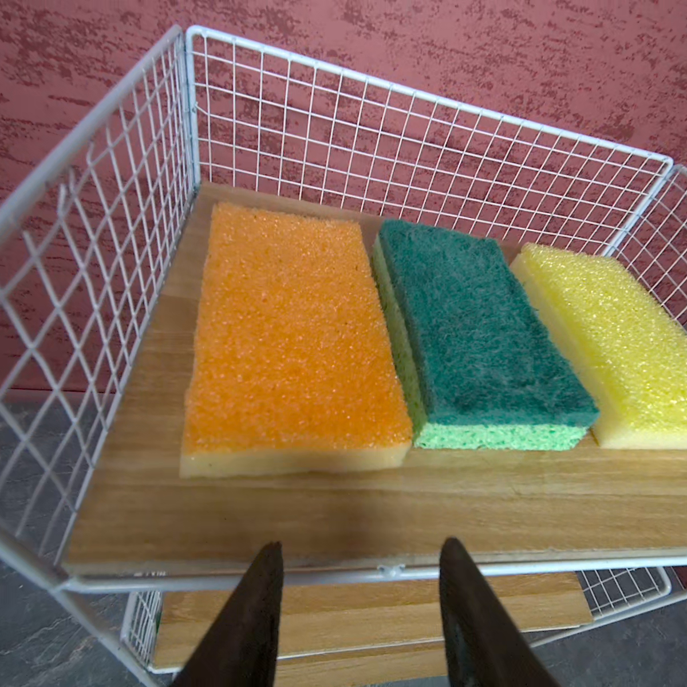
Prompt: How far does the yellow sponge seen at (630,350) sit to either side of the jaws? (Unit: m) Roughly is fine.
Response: 0.13 meters to the right

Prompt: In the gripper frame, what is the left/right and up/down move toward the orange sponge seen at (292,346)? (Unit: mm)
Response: 22 millimeters to the left / 26 millimeters up

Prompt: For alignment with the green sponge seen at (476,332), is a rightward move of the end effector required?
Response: Yes

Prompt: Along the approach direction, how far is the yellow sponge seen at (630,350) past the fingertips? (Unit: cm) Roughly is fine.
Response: Approx. 9 centimeters

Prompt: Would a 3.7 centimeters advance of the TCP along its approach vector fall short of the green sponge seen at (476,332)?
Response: Yes

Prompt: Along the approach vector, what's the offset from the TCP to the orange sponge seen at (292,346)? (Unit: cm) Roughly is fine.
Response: Approx. 6 centimeters

